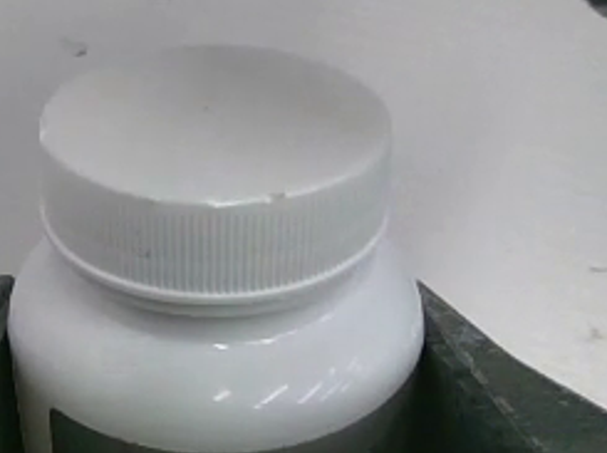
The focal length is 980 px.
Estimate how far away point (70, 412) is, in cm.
10.4
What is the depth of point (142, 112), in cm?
10.6
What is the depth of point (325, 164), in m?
0.10
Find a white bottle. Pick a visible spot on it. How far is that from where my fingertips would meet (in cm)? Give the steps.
Where the fingertips would meet: pixel (219, 303), depth: about 14.9 cm
White bottle: pixel (214, 318), depth: about 9.9 cm
Forward = object depth - fingertip depth = 9.9 - 14.9 = -5.0 cm
Right of the fingertips: about -0.1 cm
Down from the fingertips: about -0.5 cm
Distance = sqrt(forward^2 + right^2 + down^2) = sqrt((-5.0)^2 + (-0.1)^2 + (-0.5)^2) = 5.0 cm
